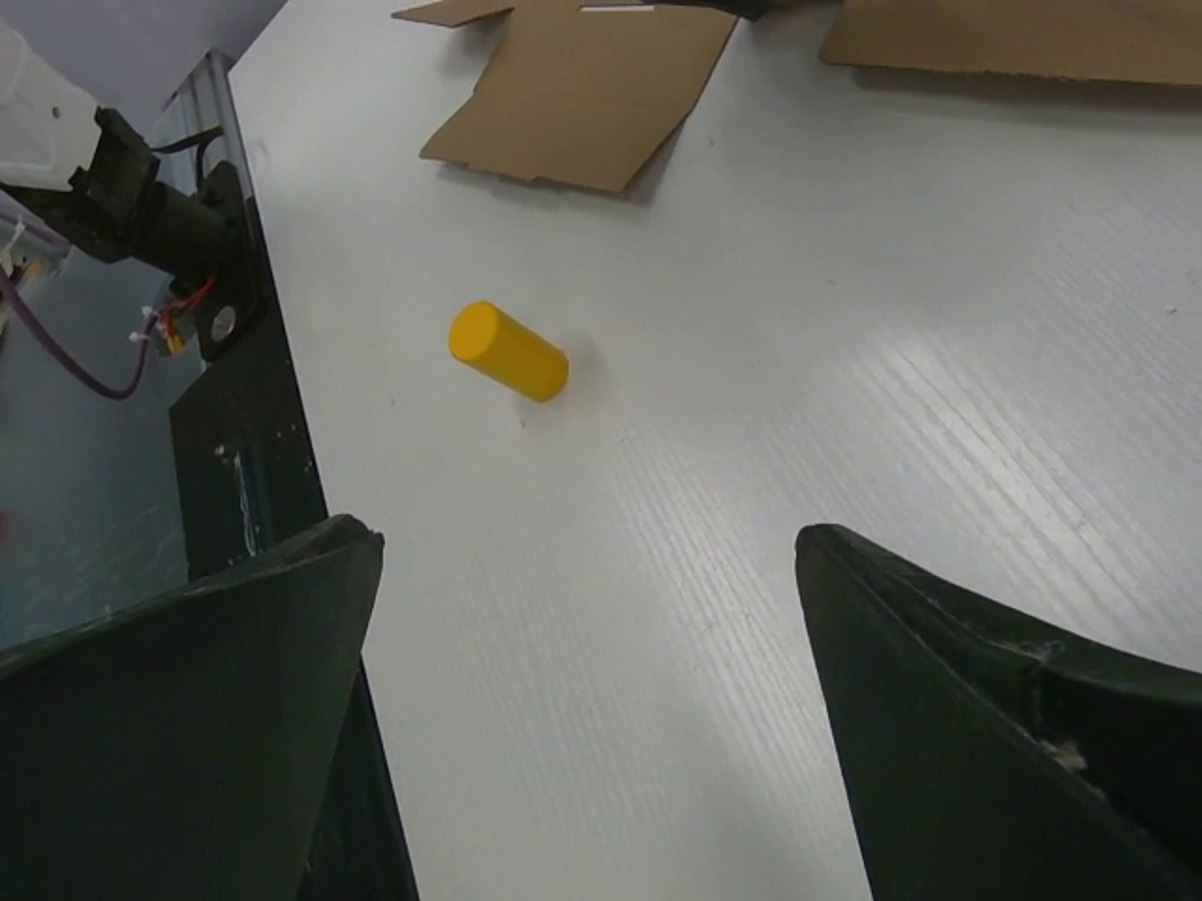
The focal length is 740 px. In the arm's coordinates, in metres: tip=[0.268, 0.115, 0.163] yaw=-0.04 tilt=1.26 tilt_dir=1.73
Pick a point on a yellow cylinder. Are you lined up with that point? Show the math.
Yellow cylinder: pixel (491, 338)
Where the gripper would land if lowered vertically: (809, 613)
Offset right in the picture ~ -0.116 m
Offset up in the picture ~ 0.120 m
Picture right, in the arm's axes = (cos(yaw), sin(yaw)) = (cos(-0.04), sin(-0.04)) = (0.999, -0.040)
Picture up, in the arm's axes = (-sin(yaw), cos(yaw)) = (0.040, 0.999)
Move = offset right * picture right + offset up * picture up = -0.116 * (0.999, -0.040) + 0.120 * (0.040, 0.999) = (-0.111, 0.125) m
Goal = tip + move = (0.268, 0.115) + (-0.111, 0.125) = (0.157, 0.240) m
Distance to move = sqrt((-0.111)**2 + 0.125**2) = 0.167 m
Lined up (within 0.02 m)? 0.167 >= 0.02, so no
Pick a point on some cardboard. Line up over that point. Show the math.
Cardboard: pixel (586, 85)
Where the gripper would land if lowered vertically: (809, 613)
Offset right in the picture ~ -0.101 m
Offset up in the picture ~ 0.303 m
Picture right, in the arm's axes = (cos(yaw), sin(yaw)) = (cos(-0.04), sin(-0.04)) = (0.999, -0.040)
Picture up, in the arm's axes = (-sin(yaw), cos(yaw)) = (0.040, 0.999)
Move = offset right * picture right + offset up * picture up = -0.101 * (0.999, -0.040) + 0.303 * (0.040, 0.999) = (-0.089, 0.307) m
Goal = tip + move = (0.268, 0.115) + (-0.089, 0.307) = (0.179, 0.422) m
Distance to move = sqrt((-0.089)**2 + 0.307**2) = 0.320 m
Lined up to begin with (within 0.02 m)? 0.320 >= 0.02, so no
